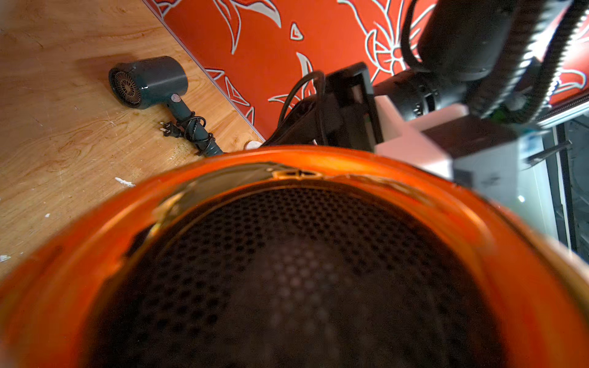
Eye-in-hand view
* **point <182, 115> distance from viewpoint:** 0.43 m
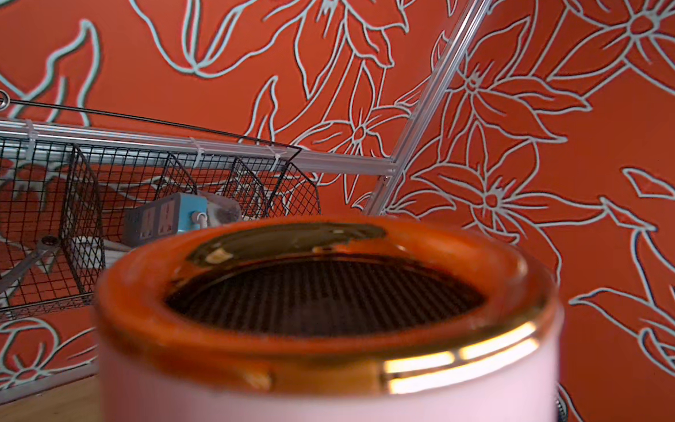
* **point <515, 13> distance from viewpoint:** 0.80 m
